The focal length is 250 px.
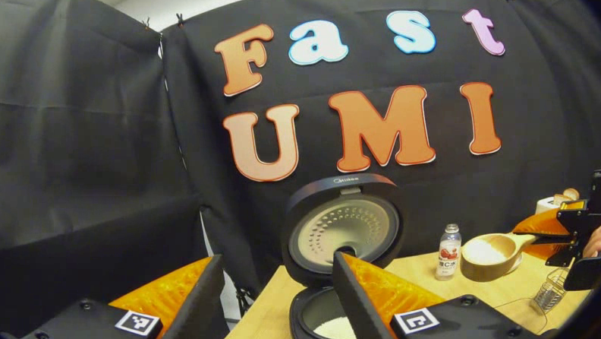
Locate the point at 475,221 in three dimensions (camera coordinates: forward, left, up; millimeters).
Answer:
(759, -697, -239)

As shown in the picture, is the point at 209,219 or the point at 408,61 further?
the point at 209,219

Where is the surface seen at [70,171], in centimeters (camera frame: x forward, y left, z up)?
(47.1, 66.1, -1.8)

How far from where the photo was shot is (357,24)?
782 millimetres

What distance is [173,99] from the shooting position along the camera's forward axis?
3.256 ft

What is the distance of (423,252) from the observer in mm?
836

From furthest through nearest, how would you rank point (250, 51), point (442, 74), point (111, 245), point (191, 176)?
point (191, 176) > point (250, 51) > point (442, 74) > point (111, 245)

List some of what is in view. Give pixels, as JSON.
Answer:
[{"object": "wooden spoon", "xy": [489, 254]}]

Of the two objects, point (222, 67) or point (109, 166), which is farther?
point (222, 67)

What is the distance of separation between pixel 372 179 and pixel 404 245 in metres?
0.646

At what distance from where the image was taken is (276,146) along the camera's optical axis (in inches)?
37.05

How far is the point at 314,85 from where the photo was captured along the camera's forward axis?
86.7 centimetres

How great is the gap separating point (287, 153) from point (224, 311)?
108.2 centimetres

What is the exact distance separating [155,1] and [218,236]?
172.1 cm

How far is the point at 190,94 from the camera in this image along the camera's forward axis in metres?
0.995

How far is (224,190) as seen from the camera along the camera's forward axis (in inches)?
41.79

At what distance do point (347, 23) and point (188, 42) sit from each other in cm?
79.0

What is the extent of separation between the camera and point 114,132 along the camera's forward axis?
2.190 ft
